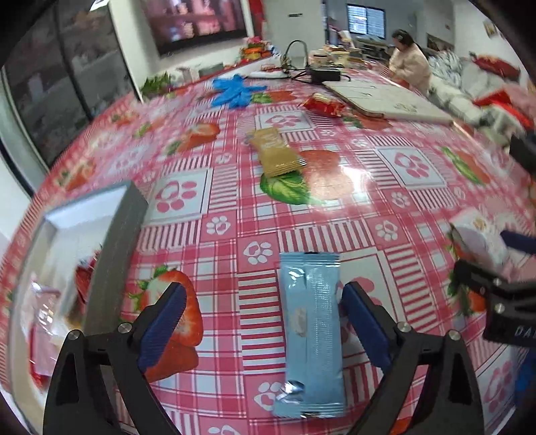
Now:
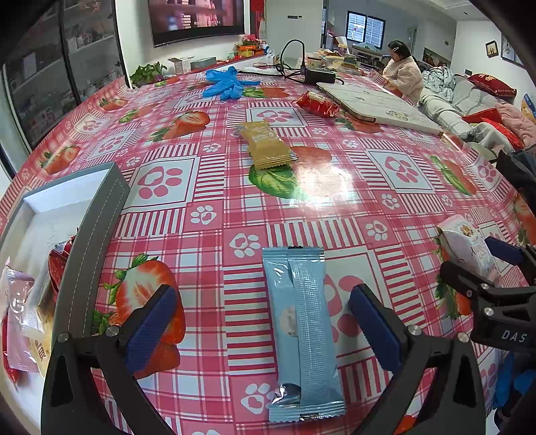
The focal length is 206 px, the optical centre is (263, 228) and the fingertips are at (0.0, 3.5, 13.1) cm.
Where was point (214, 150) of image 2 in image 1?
[226, 161]
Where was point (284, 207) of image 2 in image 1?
[294, 213]
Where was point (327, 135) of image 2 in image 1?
[336, 136]
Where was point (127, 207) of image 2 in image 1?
[146, 221]
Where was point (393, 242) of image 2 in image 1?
[403, 241]
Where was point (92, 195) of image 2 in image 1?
[113, 212]
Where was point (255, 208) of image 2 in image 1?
[267, 216]
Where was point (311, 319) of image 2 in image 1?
[320, 322]
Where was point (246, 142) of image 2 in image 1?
[256, 150]
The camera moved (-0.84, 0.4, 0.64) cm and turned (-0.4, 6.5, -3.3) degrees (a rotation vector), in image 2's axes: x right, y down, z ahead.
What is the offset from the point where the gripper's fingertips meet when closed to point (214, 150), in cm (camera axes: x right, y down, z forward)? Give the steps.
Same point in image 1: (226, 161)
Lens distortion: too large to triangulate
Estimated depth ≈ 19.4 cm
Right of the camera ≈ -4.9 cm
Down from the camera ≈ -7.9 cm
From the fingertips = (right, down, depth) - fingertips = (-4.9, -7.9, 19.4) - (0.0, 3.5, 13.1) = (-4.9, -11.4, 6.3) cm
Is that point where the fingertips would close? no
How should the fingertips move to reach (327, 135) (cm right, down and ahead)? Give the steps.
Same point in image 1: (336, 136)
Lens distortion: too large to triangulate
Estimated depth ≈ 21.6 cm
Right of the camera ≈ 7.6 cm
Down from the camera ≈ -10.9 cm
From the fingertips = (right, down, depth) - fingertips = (7.6, -10.9, 21.6) - (0.0, 3.5, 13.1) = (7.6, -14.4, 8.5) cm
Is that point where the fingertips would close? no
